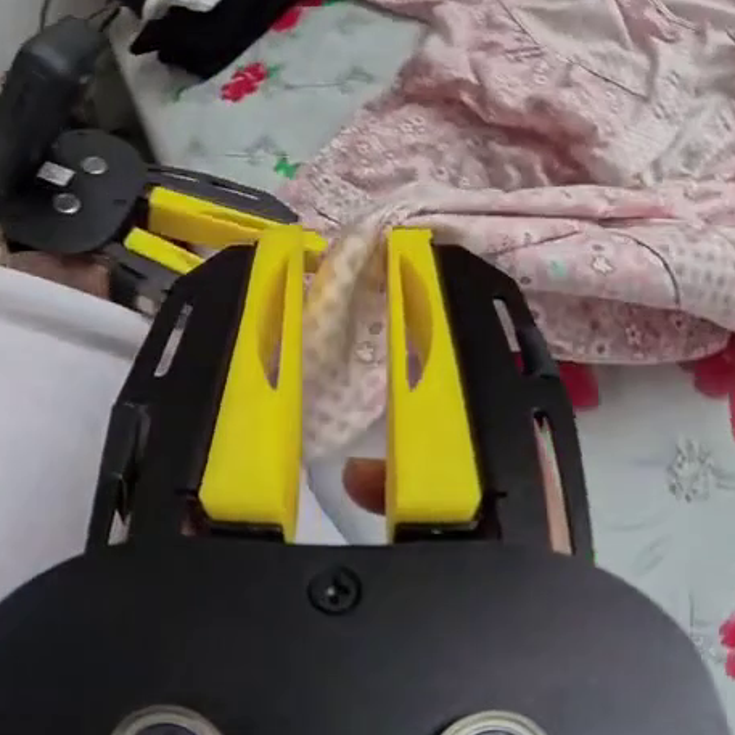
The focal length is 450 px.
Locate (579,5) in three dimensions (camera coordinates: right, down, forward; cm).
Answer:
(24.5, -36.2, 34.6)

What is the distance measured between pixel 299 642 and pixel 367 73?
0.532 meters

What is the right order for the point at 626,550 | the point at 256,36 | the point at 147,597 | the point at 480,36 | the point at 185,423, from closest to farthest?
the point at 147,597 → the point at 185,423 → the point at 626,550 → the point at 480,36 → the point at 256,36

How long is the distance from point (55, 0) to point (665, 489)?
151.6cm

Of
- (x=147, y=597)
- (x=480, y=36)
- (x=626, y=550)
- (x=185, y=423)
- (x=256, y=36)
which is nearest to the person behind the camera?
(x=147, y=597)

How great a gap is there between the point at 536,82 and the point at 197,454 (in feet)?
1.422

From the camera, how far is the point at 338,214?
395mm

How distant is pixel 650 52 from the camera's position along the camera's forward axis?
312 millimetres

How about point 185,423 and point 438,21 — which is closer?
point 185,423

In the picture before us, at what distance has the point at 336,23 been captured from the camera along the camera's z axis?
0.480 m

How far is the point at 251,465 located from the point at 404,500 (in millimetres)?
24

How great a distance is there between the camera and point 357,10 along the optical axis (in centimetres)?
47.3

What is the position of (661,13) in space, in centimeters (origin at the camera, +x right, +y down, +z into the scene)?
(32.3, -33.1, 31.1)

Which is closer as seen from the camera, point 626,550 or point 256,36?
point 626,550

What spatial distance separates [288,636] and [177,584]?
1.5cm

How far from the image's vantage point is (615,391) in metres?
0.281

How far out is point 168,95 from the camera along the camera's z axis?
1.873ft

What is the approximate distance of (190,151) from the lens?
0.506 meters

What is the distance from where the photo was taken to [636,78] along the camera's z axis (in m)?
0.315

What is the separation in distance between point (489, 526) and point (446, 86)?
16.65 inches

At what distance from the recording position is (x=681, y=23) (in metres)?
0.302

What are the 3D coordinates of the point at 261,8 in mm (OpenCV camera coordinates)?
(-149, -513, 497)

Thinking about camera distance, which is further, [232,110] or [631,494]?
[232,110]
